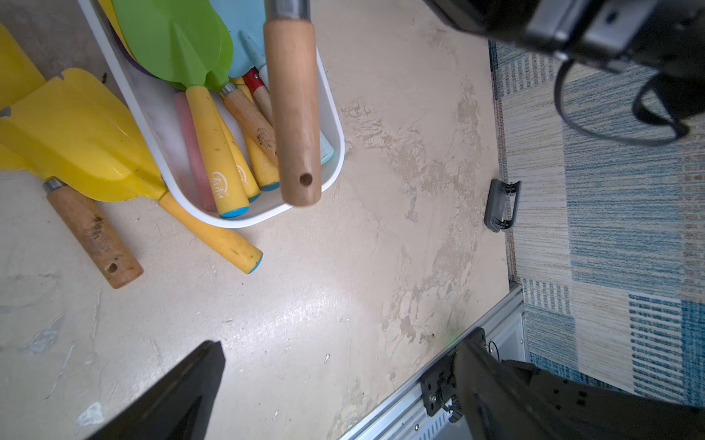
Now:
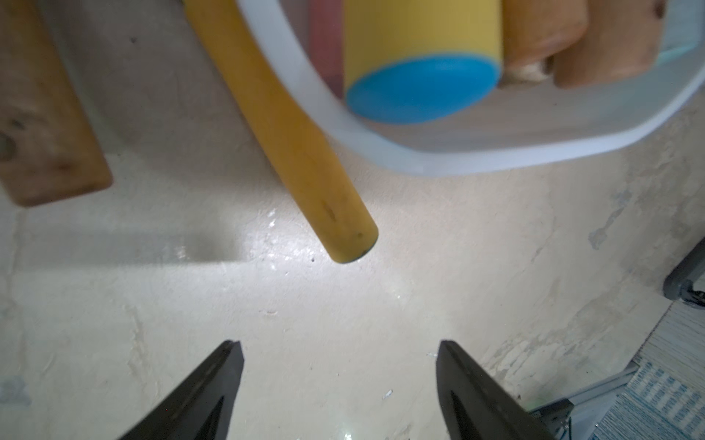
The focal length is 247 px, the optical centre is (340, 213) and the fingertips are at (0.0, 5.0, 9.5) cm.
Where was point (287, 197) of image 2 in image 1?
[218, 256]
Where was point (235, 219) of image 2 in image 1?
[196, 275]
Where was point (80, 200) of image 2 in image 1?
[134, 282]
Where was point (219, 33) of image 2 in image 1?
[172, 205]
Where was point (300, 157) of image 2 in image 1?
[215, 235]
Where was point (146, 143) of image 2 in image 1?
[149, 255]
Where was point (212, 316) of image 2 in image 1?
[196, 332]
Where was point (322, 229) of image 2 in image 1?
[235, 261]
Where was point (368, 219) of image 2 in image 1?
[254, 248]
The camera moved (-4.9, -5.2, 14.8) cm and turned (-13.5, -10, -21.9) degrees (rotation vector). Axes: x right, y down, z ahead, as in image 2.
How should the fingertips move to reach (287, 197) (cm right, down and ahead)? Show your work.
Same point in image 1: (218, 256)
Lens distortion: small, but non-square pixels can throw off triangulation
Estimated depth: about 11.7 cm
Right of the camera = (x - centre x) * depth / focal length = (287 - 340) * 11.7 / 247 = -2.5 cm
Down from the camera = (y - centre y) * depth / focal length = (197 - 213) * 11.7 / 247 = -0.8 cm
Offset = (right, down, depth) - fingertips = (-2.5, -0.8, 11.7) - (0.0, 5.0, 9.5) = (-2.5, -5.8, 2.2) cm
Would the fingertips close on that exact spot? no
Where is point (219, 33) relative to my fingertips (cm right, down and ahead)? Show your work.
Same point in image 1: (172, 205)
Lens distortion: small, but non-square pixels can throw off triangulation
Estimated depth: about 7.6 cm
Right of the camera: about -3.7 cm
Down from the camera: about -5.2 cm
Offset = (right, down, depth) - fingertips = (-3.7, -5.2, 7.6) - (0.0, 5.0, 9.5) = (-3.7, -10.2, -1.9) cm
Would the fingertips close on that exact spot? no
